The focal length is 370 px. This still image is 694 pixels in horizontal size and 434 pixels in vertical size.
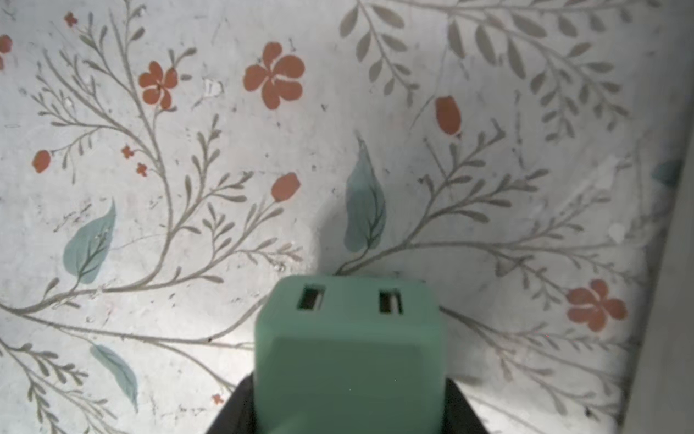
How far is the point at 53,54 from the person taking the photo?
0.110 meters

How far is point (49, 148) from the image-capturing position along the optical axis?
119 mm

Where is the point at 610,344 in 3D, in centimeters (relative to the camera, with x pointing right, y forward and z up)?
(7.2, 10.3, -3.2)

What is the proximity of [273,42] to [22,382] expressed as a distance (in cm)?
15.5

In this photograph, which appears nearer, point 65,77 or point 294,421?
point 294,421

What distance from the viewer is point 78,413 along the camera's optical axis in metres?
0.146

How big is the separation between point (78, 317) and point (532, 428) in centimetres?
15.3

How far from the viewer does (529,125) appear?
9.2cm

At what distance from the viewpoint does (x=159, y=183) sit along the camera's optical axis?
11.5 cm

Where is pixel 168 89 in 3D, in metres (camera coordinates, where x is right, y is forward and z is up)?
(-0.052, 0.107, 0.035)

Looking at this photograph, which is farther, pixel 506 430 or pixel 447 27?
pixel 506 430

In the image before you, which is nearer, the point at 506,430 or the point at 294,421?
the point at 294,421

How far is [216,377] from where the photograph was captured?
13.0cm

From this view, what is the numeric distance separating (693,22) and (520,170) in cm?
4.8

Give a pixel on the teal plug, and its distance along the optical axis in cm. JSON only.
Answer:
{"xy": [348, 397], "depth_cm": 7.8}

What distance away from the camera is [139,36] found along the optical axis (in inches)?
4.10

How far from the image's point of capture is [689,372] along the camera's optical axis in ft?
0.266

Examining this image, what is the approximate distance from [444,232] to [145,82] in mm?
96
